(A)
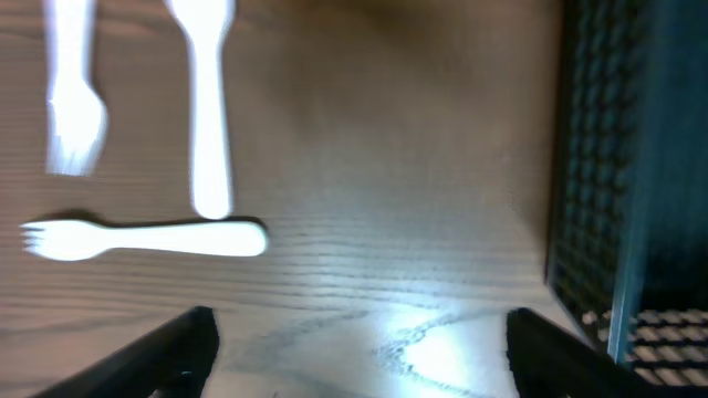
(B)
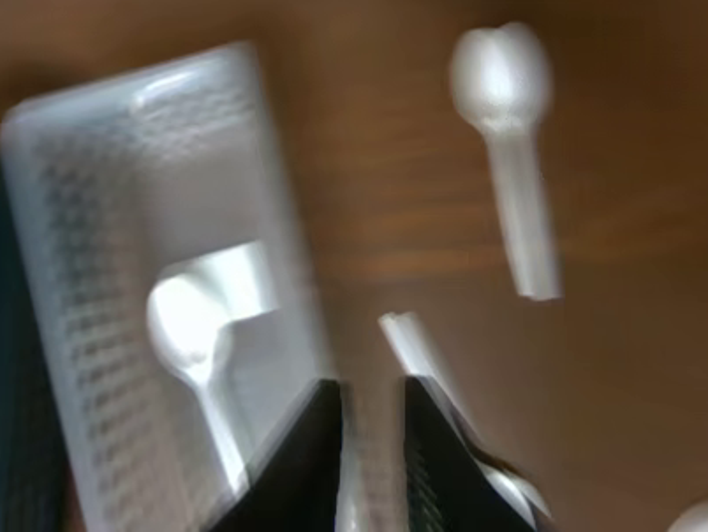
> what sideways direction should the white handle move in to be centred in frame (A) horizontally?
right
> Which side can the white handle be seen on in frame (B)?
right
